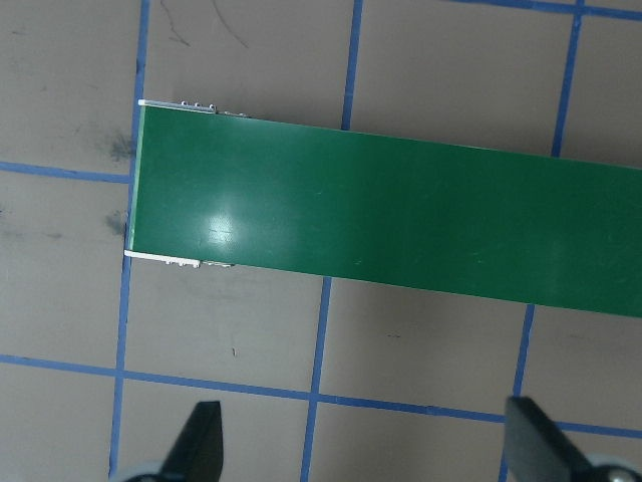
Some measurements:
- Looking at this photo, what's the depth of the surface at x=604, y=417?
- roughly 55.5 centimetres
- Taking depth into account, what's the distance between the surface at x=510, y=78 and the surface at x=97, y=401?
- roughly 62.4 centimetres
- What's the camera depth reading for the surface at x=547, y=397?
- roughly 55.5 centimetres
- What's the depth to the surface at x=411, y=335?
- roughly 55.4 centimetres
- Range to the surface at x=27, y=186?
- roughly 55.2 centimetres
- Taking 120 centimetres as the threshold, is the surface at x=241, y=281 beyond it from the camera? Answer yes or no.
- no
